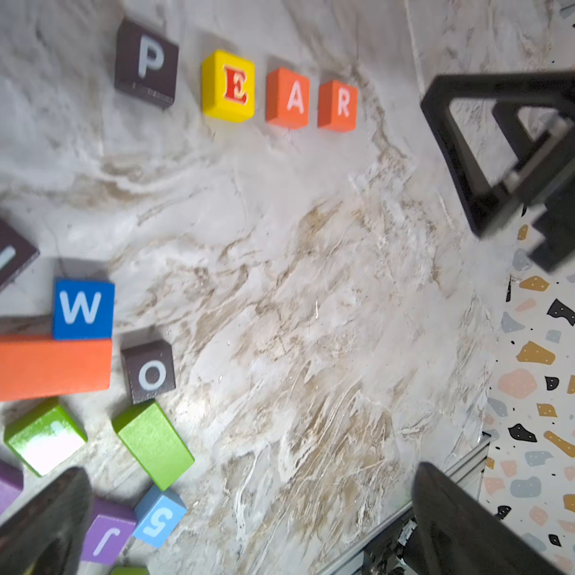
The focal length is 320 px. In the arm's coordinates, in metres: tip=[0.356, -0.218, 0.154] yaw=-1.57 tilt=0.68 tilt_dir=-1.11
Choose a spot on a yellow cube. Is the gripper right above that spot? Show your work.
Yellow cube: at (226, 70)
Where the gripper would land: (129, 354)
Offset right in the picture ≈ 0.065 m
Offset up in the picture ≈ 0.157 m
Picture right, in the arm's axes = (cos(yaw), sin(yaw)) = (cos(-1.57), sin(-1.57)) = (0.001, -1.000)
Picture up, in the arm's axes = (-sin(yaw), cos(yaw)) = (1.000, 0.001)
Move = offset right * picture right + offset up * picture up = 0.065 * (0.001, -1.000) + 0.157 * (1.000, 0.001) = (0.157, -0.065) m
Target = tip + move = (0.356, -0.218) + (0.157, -0.065) = (0.513, -0.283) m
Length of the move = sqrt(0.157^2 + (-0.065)^2) = 0.170 m
Lined up (within 0.02 m)? 0.170 >= 0.02, so no
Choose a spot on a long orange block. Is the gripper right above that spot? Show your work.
Long orange block: at (28, 366)
Where the gripper would land: (129, 354)
Offset right in the picture ≈ -0.050 m
Offset up in the picture ≈ 0.005 m (as if seen from straight overhead; perspective puts the point's pixel below the landing spot)
Picture right, in the arm's axes = (cos(yaw), sin(yaw)) = (cos(-1.57), sin(-1.57)) = (0.001, -1.000)
Picture up, in the arm's axes = (-sin(yaw), cos(yaw)) = (1.000, 0.001)
Move = offset right * picture right + offset up * picture up = -0.050 * (0.001, -1.000) + 0.005 * (1.000, 0.001) = (0.005, 0.050) m
Target = tip + move = (0.356, -0.218) + (0.005, 0.050) = (0.361, -0.168) m
Length of the move = sqrt(0.005^2 + 0.050^2) = 0.050 m
Lined up (within 0.02 m)? 0.050 >= 0.02, so no
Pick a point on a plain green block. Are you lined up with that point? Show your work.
Plain green block: at (143, 428)
Where the gripper would land: (129, 354)
Offset right in the picture ≈ 0.006 m
Offset up in the picture ≈ -0.048 m
Picture right, in the arm's axes = (cos(yaw), sin(yaw)) = (cos(-1.57), sin(-1.57)) = (0.001, -1.000)
Picture up, in the arm's axes = (-sin(yaw), cos(yaw)) = (1.000, 0.001)
Move = offset right * picture right + offset up * picture up = 0.006 * (0.001, -1.000) + (-0.048) * (1.000, 0.001) = (-0.048, -0.006) m
Target = tip + move = (0.356, -0.218) + (-0.048, -0.006) = (0.308, -0.224) m
Length of the move = sqrt((-0.048)^2 + (-0.006)^2) = 0.048 m
Lined up (within 0.02 m)? 0.048 >= 0.02, so no
